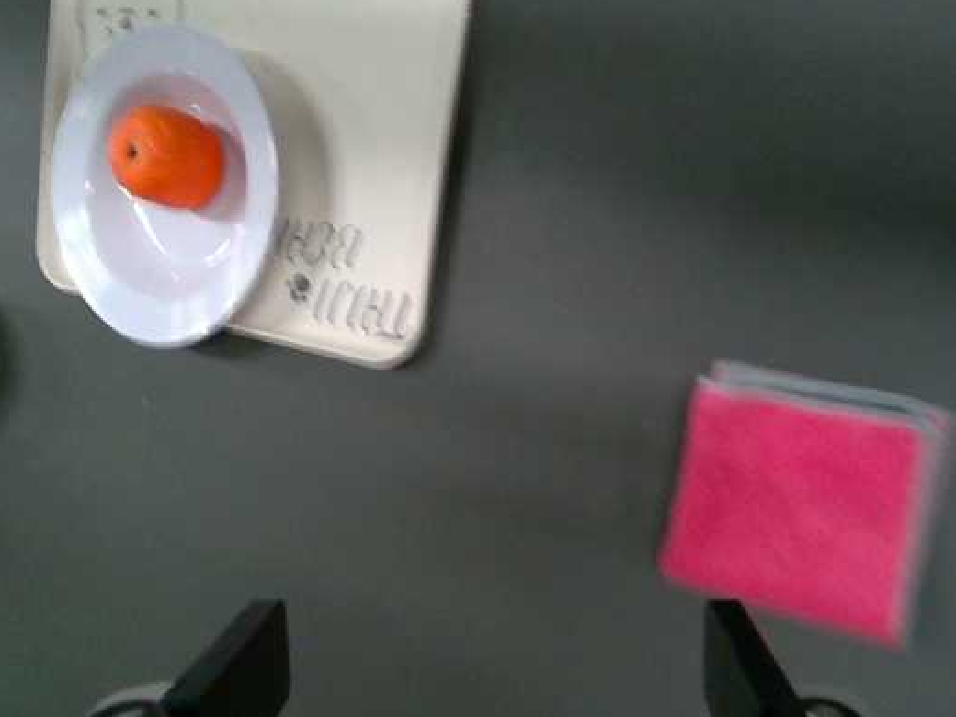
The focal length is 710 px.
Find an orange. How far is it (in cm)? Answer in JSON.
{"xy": [170, 155], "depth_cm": 47.2}
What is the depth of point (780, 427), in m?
0.36
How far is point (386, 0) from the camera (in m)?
0.45
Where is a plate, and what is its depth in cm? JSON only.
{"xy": [140, 287], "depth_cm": 53.8}
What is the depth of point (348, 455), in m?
0.49
